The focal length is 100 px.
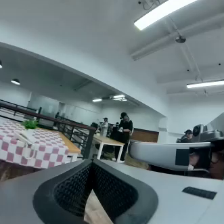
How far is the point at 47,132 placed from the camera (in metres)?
1.39

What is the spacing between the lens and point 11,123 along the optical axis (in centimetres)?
106.8

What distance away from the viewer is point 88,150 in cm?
229.2

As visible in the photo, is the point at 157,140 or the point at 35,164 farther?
the point at 157,140

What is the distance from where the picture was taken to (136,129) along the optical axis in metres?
5.65

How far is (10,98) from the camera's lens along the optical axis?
13.669ft

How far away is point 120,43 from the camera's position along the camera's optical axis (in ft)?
9.02

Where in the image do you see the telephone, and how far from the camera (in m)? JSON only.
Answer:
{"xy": [28, 136], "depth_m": 0.717}

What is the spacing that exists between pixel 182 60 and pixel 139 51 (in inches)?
55.88

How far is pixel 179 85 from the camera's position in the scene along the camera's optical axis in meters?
3.97

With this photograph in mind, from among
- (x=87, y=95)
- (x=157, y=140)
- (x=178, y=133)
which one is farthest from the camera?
(x=87, y=95)

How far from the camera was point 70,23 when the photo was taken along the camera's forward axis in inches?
75.78

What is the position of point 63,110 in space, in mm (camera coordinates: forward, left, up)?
(5863, 3004, 72)

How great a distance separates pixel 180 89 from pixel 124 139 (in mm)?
3290

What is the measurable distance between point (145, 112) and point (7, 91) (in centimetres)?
807.9

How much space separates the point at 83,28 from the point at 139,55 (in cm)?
179.5

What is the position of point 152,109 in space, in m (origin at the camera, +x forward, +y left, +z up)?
(3.853, -1.507, 0.070)

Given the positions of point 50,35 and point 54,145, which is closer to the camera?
point 54,145
